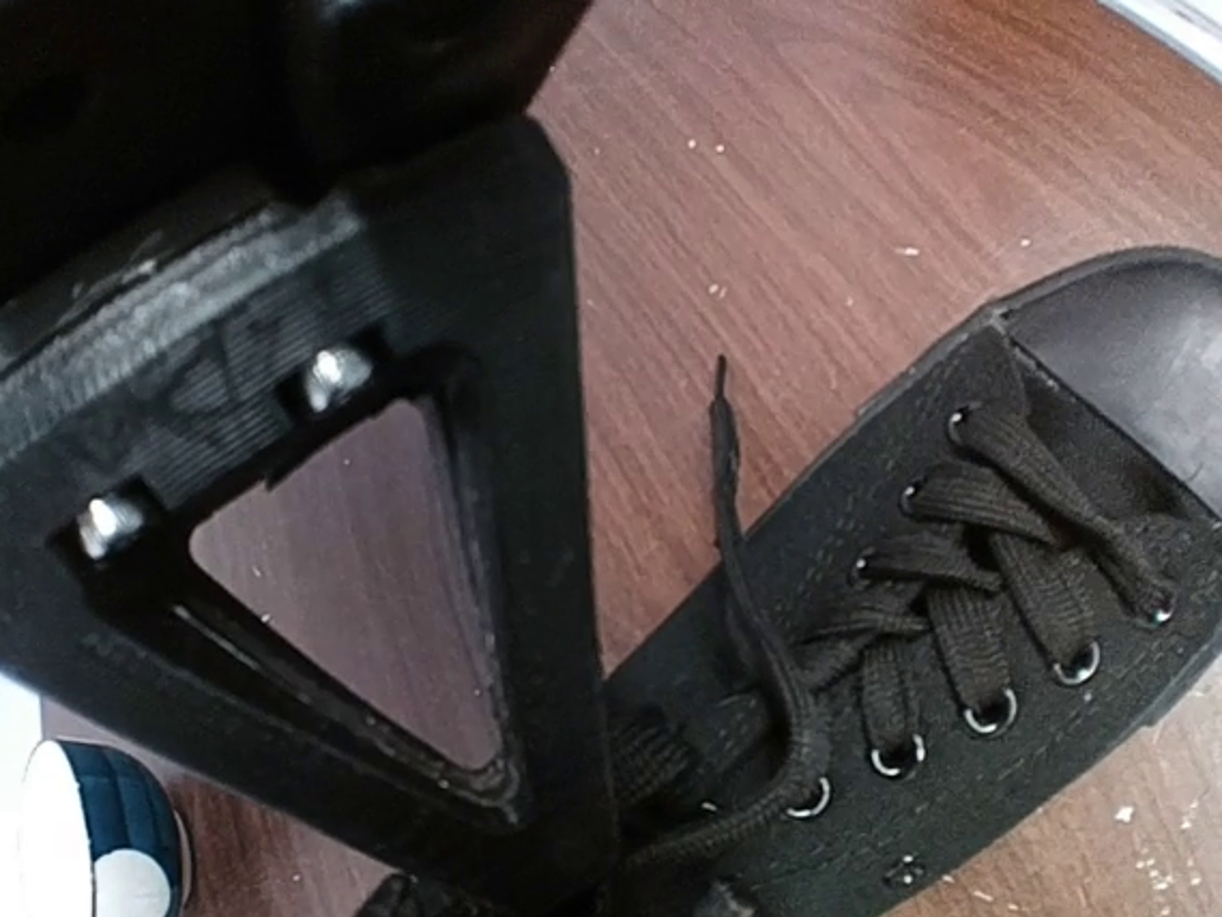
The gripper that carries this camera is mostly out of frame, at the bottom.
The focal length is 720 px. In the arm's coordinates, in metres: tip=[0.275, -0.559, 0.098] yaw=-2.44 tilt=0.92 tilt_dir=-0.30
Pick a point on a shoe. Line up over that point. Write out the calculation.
Shoe: at (976, 600)
Where the gripper would land: (761, 846)
Error right in the image ≈ 0.056 m
Error up in the image ≈ 0.043 m
Image right, in the arm's axes = (cos(yaw), sin(yaw)) = (cos(-2.44), sin(-2.44)) = (-0.764, -0.645)
Image up, in the arm's axes = (-sin(yaw), cos(yaw)) = (0.645, -0.764)
Move = error right * image right + error up * image up = 0.056 * (-0.764, -0.645) + 0.043 * (0.645, -0.764) = (-0.015, -0.069) m
Target = tip + move = (0.275, -0.559) + (-0.015, -0.069) = (0.260, -0.628) m
Distance to move = sqrt((-0.015)^2 + (-0.069)^2) = 0.071 m
Lined up already (within 0.02 m)? 0.071 >= 0.02, so no
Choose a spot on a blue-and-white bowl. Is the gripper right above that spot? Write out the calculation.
Blue-and-white bowl: at (102, 836)
Where the gripper would land: (761, 846)
Error right in the image ≈ -0.236 m
Error up in the image ≈ -0.022 m
Image right, in the arm's axes = (cos(yaw), sin(yaw)) = (cos(-2.44), sin(-2.44)) = (-0.764, -0.645)
Image up, in the arm's axes = (-sin(yaw), cos(yaw)) = (0.645, -0.764)
Move = error right * image right + error up * image up = -0.236 * (-0.764, -0.645) + (-0.022) * (0.645, -0.764) = (0.166, 0.169) m
Target = tip + move = (0.275, -0.559) + (0.166, 0.169) = (0.441, -0.390) m
Distance to move = sqrt(0.166^2 + 0.169^2) = 0.237 m
Lined up (within 0.02 m)? 0.237 >= 0.02, so no
